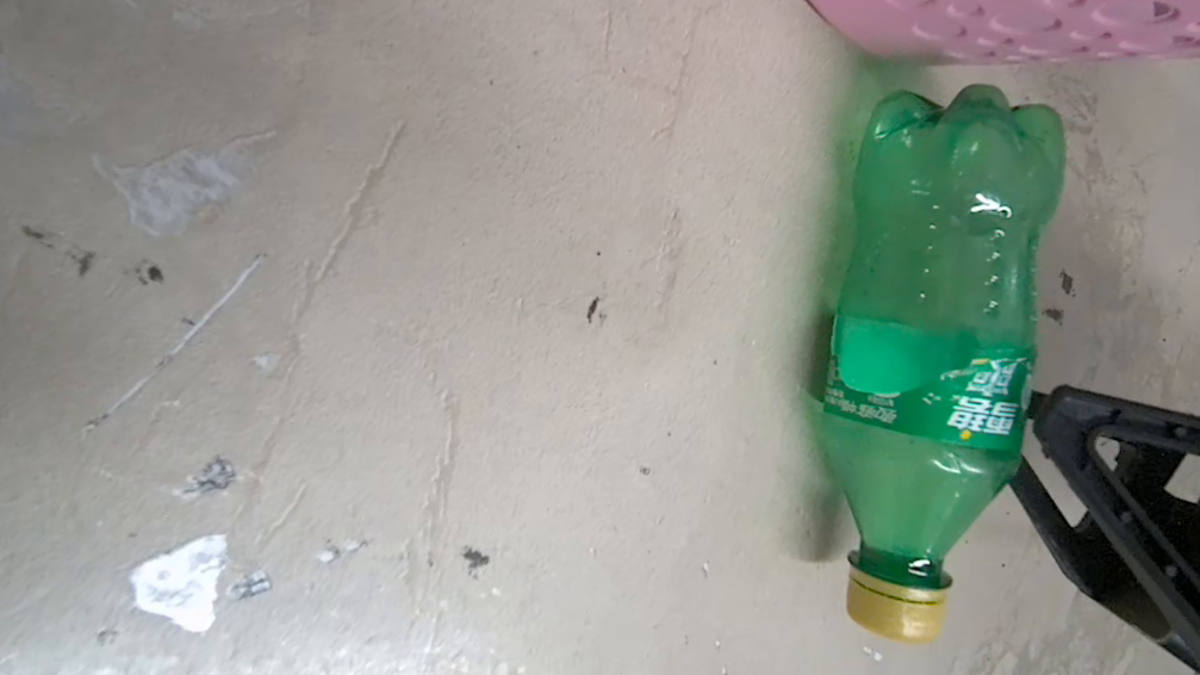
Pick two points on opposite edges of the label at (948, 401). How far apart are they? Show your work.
Physical size ≈ 5.9 cm
Edge pixels: (822, 401), (1025, 401)
Size in the image = 1025 - 822 = 203 px
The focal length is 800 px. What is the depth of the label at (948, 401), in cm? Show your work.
Distance from the camera = focal length · physical size / size in the image = 800 · 5.9 / 203 = 23.3 cm
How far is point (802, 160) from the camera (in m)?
0.262
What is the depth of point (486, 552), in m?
0.198
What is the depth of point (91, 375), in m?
0.143
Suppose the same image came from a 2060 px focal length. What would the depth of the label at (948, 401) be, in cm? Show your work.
Distance from the camera = focal length · physical size / size in the image = 2060 · 5.9 / 203 = 59.9 cm
